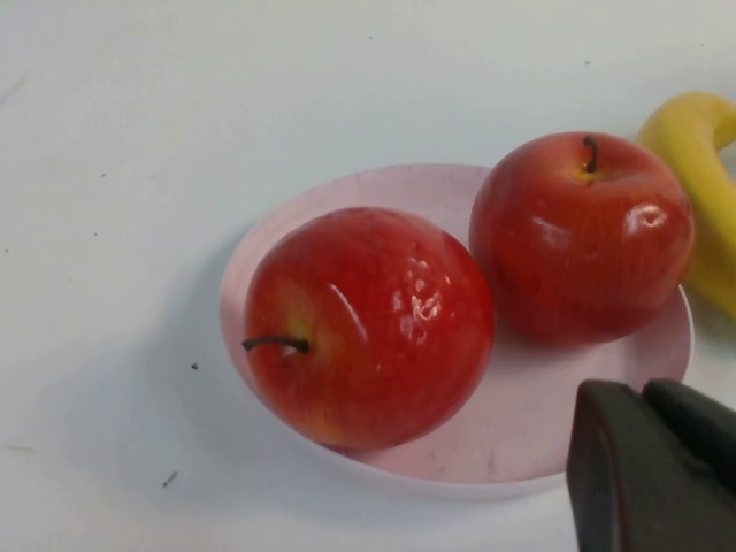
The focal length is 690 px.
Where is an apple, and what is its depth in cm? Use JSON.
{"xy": [581, 232], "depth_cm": 23.3}
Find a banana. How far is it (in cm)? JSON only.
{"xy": [691, 127], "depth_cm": 32.3}
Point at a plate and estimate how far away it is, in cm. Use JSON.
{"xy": [501, 447], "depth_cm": 24.8}
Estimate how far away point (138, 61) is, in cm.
47.3
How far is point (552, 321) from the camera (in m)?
0.250
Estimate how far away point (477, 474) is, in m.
0.241
